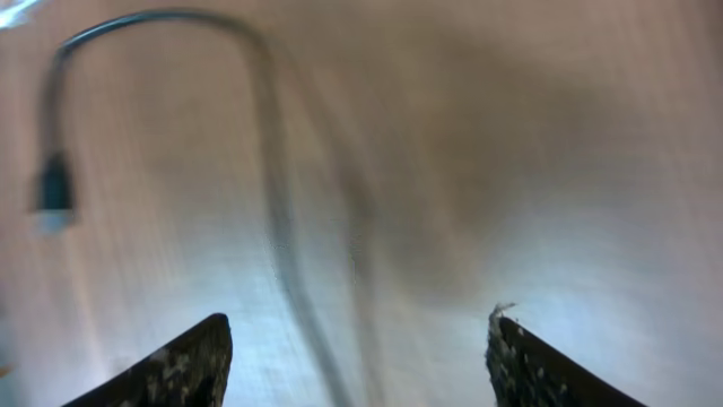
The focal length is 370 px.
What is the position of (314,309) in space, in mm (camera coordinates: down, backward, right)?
(57, -198, -26)

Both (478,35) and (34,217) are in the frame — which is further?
(34,217)

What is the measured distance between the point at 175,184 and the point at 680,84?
0.260 meters

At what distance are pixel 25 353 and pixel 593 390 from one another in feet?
1.078

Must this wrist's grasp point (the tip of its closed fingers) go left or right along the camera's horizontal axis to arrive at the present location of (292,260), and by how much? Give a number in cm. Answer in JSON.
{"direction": "left", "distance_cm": 3.8}

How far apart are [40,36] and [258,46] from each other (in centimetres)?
15.7

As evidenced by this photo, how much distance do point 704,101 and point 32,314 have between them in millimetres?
395

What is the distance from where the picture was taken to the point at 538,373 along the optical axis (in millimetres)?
71

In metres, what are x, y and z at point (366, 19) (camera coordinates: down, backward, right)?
(-0.095, -0.189, 0.002)

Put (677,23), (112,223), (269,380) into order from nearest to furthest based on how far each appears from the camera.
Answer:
1. (677,23)
2. (269,380)
3. (112,223)

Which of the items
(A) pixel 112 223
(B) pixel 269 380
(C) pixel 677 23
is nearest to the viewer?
(C) pixel 677 23

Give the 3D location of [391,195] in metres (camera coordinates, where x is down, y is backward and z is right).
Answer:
(-0.005, -0.188, 0.015)

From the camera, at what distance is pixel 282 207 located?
201 mm

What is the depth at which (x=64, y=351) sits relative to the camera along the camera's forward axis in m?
0.236

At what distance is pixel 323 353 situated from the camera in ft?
0.647

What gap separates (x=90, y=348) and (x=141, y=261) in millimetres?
70

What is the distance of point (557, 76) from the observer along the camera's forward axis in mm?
170

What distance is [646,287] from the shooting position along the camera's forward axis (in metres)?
0.163

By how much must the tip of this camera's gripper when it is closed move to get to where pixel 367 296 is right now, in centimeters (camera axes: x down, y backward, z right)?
(1.4, -9.6, 0.4)

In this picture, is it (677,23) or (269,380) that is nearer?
(677,23)

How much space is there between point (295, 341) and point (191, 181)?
4.31 inches

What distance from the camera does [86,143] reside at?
230mm

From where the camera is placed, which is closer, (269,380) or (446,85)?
(446,85)

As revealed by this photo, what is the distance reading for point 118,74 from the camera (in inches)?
8.81

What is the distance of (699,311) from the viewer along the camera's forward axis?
159 mm

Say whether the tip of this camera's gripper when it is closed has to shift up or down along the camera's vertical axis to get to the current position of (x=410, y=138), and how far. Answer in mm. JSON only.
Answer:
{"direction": "up", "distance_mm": 67}

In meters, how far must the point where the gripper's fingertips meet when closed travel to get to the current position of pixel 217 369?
0.036
